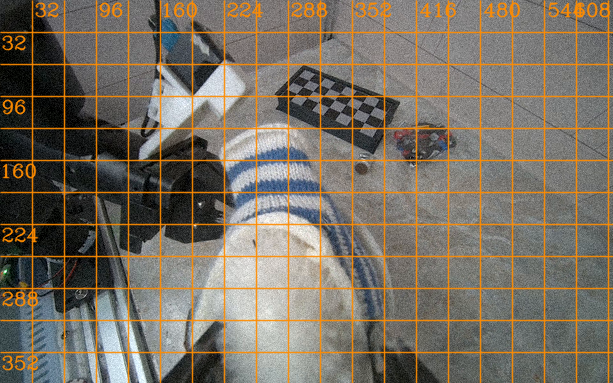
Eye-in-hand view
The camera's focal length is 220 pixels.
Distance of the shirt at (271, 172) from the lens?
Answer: The camera is separated from the shirt at (271, 172) by 102 mm.
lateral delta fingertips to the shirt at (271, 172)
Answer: The arm's lateral step to align the jaws with the shirt at (271, 172) is 10 mm left.
